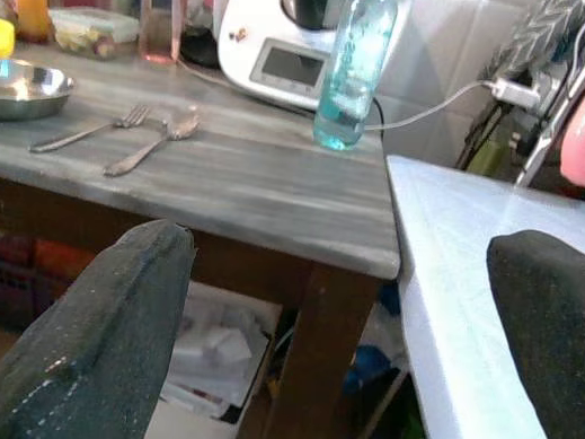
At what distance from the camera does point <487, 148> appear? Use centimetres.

86.4 centimetres

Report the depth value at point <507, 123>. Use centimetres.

79.5 centimetres

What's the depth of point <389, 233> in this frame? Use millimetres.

427 millimetres

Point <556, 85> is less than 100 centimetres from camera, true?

yes

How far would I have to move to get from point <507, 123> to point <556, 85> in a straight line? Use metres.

0.102 metres

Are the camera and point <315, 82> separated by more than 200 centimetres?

no

